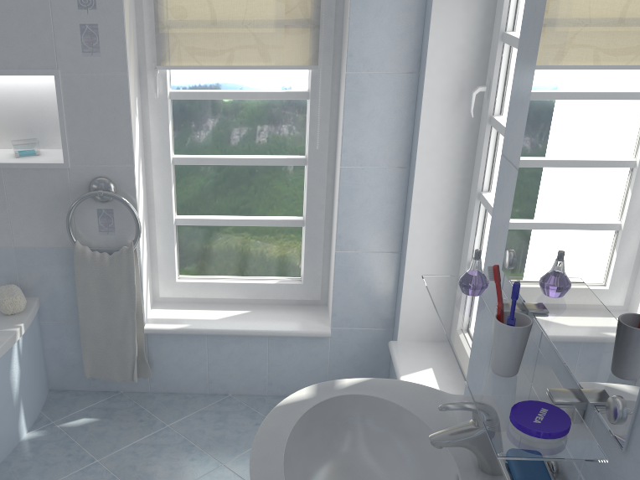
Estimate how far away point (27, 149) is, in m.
2.85
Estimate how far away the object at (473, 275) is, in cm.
148.0
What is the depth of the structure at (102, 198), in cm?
284.2
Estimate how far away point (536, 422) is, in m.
1.08
